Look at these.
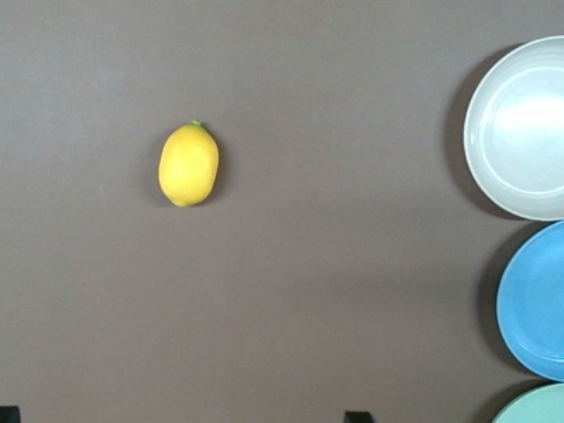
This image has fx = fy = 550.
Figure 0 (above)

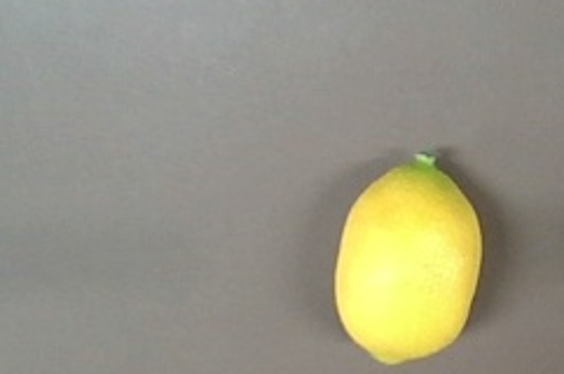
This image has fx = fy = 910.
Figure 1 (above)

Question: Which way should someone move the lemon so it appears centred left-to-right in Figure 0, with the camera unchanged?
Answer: right

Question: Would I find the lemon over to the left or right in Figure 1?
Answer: right

